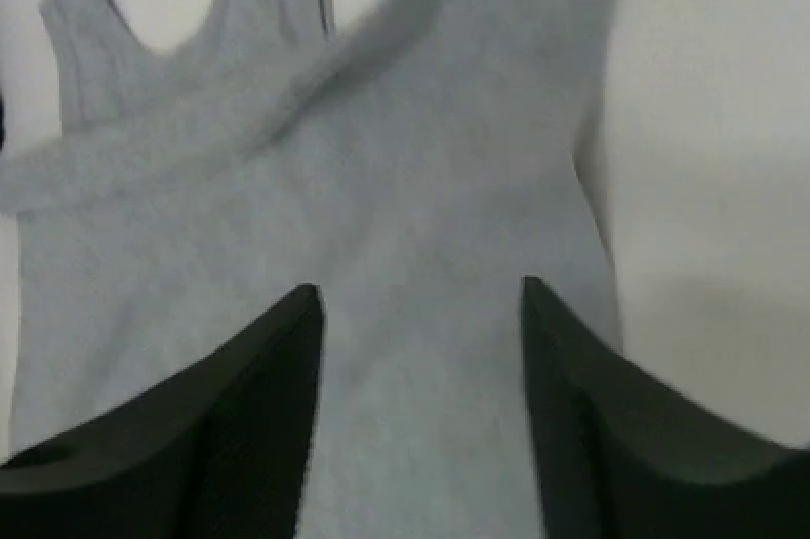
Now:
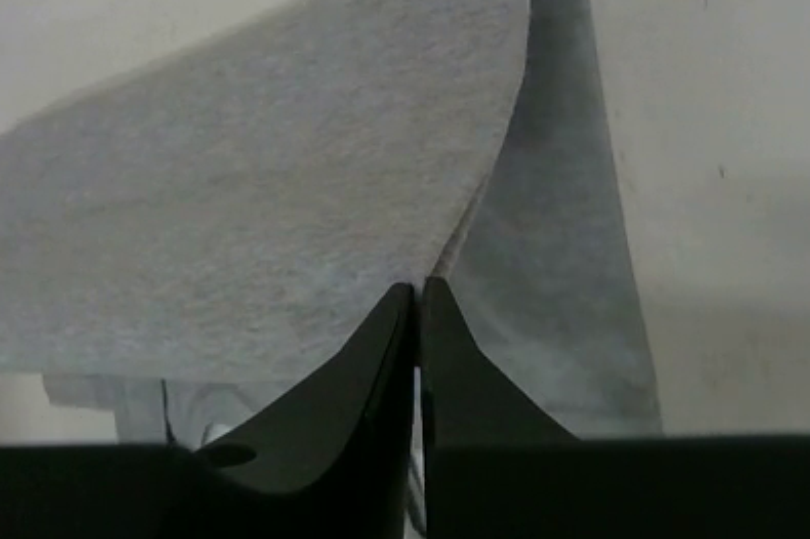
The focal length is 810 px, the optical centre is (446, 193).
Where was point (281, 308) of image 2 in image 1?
out of view
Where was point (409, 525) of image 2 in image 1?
on the gripper
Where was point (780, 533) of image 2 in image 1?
on the gripper
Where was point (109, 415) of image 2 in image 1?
out of view
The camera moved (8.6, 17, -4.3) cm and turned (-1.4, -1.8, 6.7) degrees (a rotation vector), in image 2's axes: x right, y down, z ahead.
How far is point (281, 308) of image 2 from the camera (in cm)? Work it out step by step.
In image 1: out of view, so can't triangulate
Estimated depth ≈ 21.0 cm
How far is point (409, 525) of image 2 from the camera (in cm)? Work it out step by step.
In image 1: it moves with the camera, so can't triangulate
Estimated depth ≈ 4.5 cm
